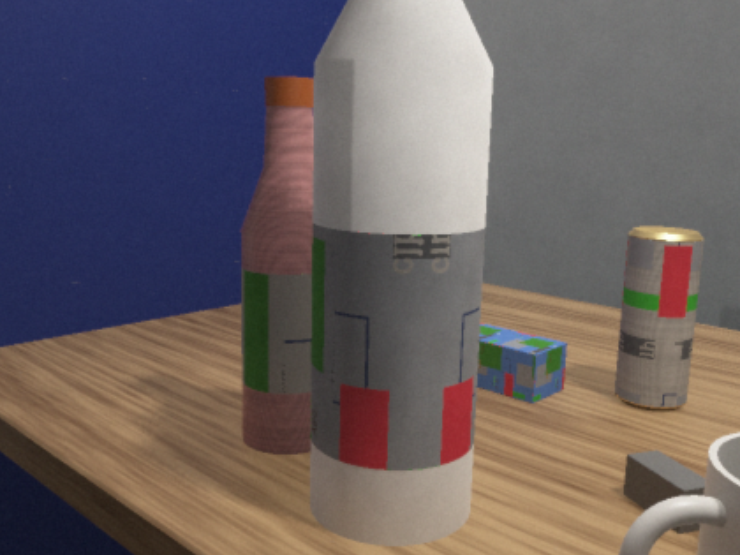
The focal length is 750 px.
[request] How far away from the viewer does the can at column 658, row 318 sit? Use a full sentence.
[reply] From the lens, the can at column 658, row 318 is about 544 mm away.
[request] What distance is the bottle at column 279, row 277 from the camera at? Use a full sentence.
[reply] The photo places the bottle at column 279, row 277 at a depth of 451 mm.
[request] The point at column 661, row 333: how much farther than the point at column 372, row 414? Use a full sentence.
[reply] The extra depth of the point at column 661, row 333 over the point at column 372, row 414 is 185 mm.
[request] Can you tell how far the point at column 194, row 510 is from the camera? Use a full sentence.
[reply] In this image, the depth of the point at column 194, row 510 is roughly 403 mm.
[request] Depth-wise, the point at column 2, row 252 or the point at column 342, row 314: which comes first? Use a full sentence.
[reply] Of the point at column 342, row 314 and the point at column 2, row 252, the one nearer the lens is the point at column 342, row 314.
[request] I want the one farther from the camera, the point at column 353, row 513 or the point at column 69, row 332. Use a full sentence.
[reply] Ranking the point at column 353, row 513 and the point at column 69, row 332 by depth, the farther comes out as the point at column 69, row 332.
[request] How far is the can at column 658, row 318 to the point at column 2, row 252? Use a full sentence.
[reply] The Euclidean distance from the can at column 658, row 318 to the point at column 2, row 252 measures 554 mm.
